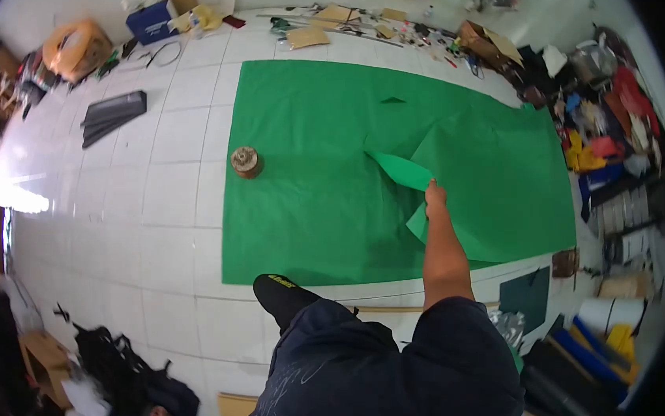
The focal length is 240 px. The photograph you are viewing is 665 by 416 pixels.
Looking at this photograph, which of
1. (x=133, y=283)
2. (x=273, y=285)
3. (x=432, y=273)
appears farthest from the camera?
(x=133, y=283)

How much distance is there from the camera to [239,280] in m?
1.178

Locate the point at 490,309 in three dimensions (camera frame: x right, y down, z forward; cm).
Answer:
(117.3, 74.0, 138.9)

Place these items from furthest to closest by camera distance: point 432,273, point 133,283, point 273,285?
point 133,283
point 273,285
point 432,273

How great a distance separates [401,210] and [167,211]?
1.403 m

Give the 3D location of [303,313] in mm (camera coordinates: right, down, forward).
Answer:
(-66, 249, 529)

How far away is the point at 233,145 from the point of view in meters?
1.310

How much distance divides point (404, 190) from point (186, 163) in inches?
53.31

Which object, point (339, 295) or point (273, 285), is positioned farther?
point (339, 295)

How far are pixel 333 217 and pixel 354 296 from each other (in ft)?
1.419

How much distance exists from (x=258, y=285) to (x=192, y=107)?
128.0cm

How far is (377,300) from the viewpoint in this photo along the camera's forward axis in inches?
44.90

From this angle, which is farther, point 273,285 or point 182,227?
point 182,227

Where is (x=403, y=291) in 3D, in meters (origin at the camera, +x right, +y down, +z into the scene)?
(0.411, 0.475, 1.300)

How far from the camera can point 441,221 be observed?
1.605 feet

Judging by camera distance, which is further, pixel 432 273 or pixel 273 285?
pixel 273 285

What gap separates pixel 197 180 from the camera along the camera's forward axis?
123.5cm

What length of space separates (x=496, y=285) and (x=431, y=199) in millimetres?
1409

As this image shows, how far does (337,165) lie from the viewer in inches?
53.96

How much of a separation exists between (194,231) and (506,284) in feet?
6.735

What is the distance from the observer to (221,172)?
128.4cm

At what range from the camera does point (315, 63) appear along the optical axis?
1.520 metres

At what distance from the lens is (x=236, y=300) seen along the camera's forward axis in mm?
1142
